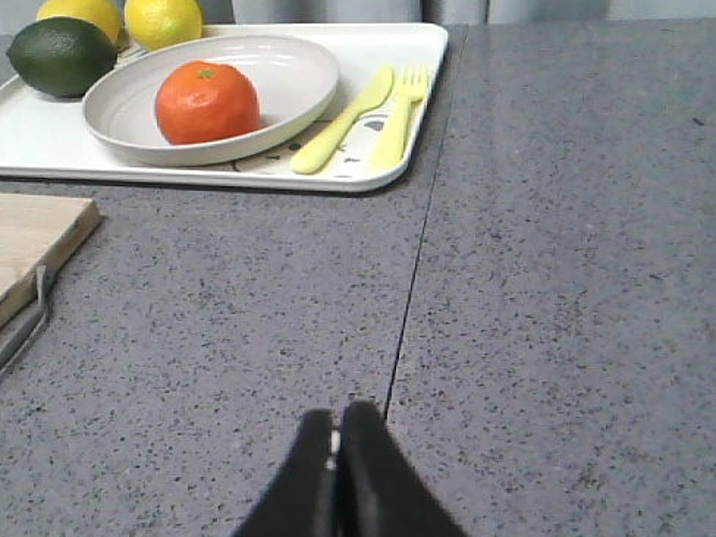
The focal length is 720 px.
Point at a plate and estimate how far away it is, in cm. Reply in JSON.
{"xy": [292, 71], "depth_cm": 61.3}
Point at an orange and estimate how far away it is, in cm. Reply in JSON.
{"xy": [204, 103], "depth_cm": 48.3}
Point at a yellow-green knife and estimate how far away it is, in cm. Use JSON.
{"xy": [308, 159], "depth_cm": 49.5}
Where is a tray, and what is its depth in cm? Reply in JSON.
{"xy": [19, 132], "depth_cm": 58.7}
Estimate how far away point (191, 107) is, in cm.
48.3
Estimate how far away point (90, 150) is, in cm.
55.2
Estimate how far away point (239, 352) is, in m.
0.37
